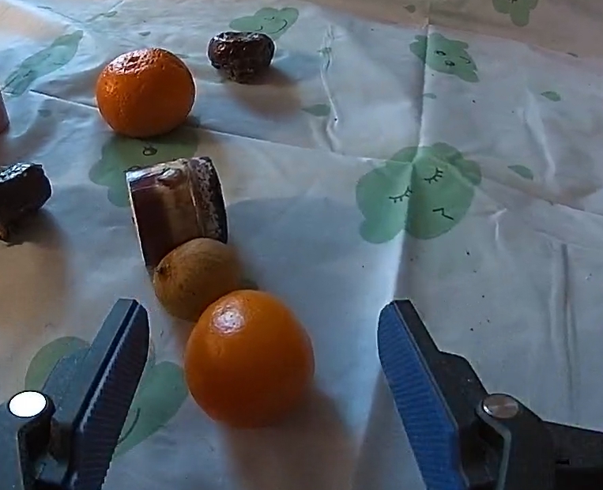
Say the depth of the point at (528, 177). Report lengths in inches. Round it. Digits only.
8
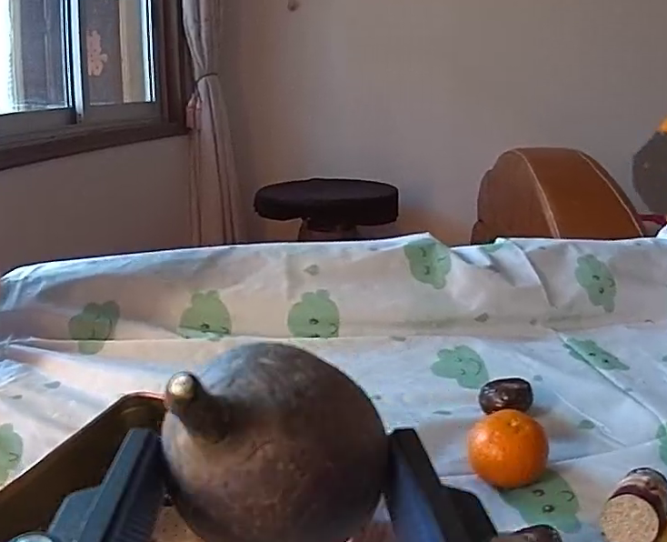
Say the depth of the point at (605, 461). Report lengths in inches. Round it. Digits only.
12
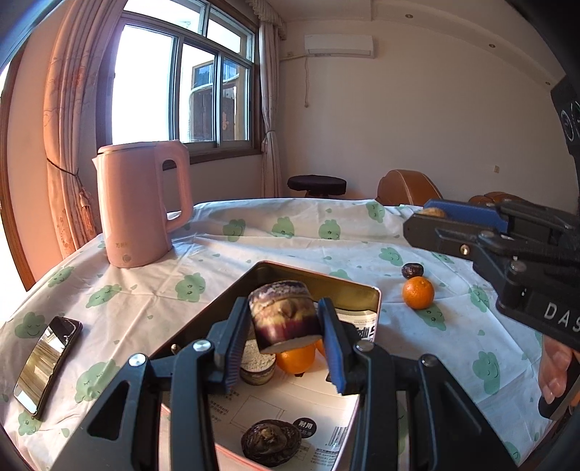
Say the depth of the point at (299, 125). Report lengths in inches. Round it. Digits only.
91
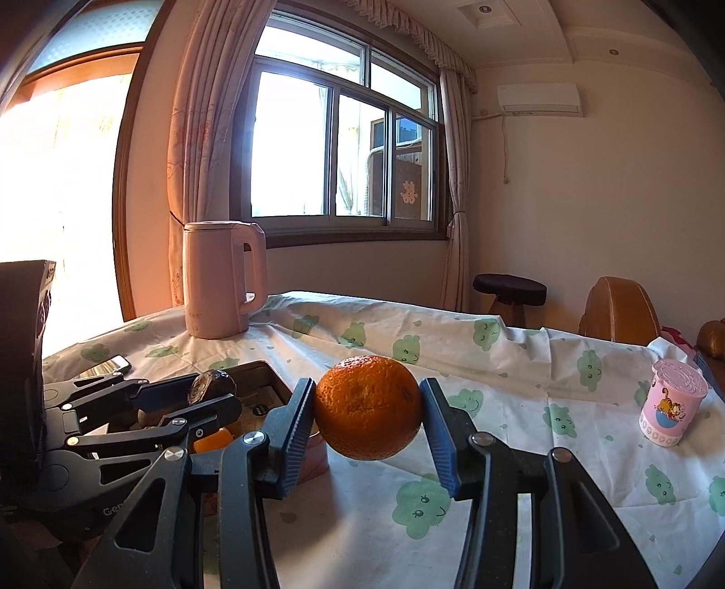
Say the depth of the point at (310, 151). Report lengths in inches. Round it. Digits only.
54
